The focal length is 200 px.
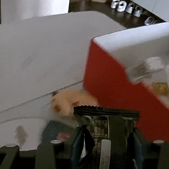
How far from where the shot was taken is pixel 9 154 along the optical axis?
88 mm

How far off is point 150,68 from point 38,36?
0.298 meters

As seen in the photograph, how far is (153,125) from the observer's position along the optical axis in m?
0.272

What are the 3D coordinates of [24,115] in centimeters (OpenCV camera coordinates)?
(-10.4, 5.3, 34.0)

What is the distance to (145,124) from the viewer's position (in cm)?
28.6

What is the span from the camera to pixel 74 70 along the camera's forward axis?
441 mm

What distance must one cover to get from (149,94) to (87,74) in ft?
0.481

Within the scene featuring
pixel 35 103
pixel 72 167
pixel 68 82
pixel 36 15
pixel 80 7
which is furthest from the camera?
pixel 80 7

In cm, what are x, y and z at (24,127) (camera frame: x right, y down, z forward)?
(-10.0, 7.1, 32.3)

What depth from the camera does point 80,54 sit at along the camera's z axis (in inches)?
19.12

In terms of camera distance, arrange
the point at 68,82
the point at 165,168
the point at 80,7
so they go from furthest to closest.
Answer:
1. the point at 80,7
2. the point at 68,82
3. the point at 165,168

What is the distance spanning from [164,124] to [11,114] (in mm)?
248

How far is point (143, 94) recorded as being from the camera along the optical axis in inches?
10.70

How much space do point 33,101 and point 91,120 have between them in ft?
0.791

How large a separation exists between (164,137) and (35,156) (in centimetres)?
21.4

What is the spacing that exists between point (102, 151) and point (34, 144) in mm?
206

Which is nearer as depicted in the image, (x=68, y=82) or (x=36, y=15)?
(x=68, y=82)

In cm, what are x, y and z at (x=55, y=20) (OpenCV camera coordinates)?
(-8.7, -18.7, 58.6)

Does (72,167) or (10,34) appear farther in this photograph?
(10,34)

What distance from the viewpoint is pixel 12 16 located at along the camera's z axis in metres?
1.213

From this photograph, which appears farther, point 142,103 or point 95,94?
point 95,94

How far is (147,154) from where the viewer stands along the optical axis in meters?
0.095

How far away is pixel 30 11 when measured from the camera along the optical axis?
4.155 ft
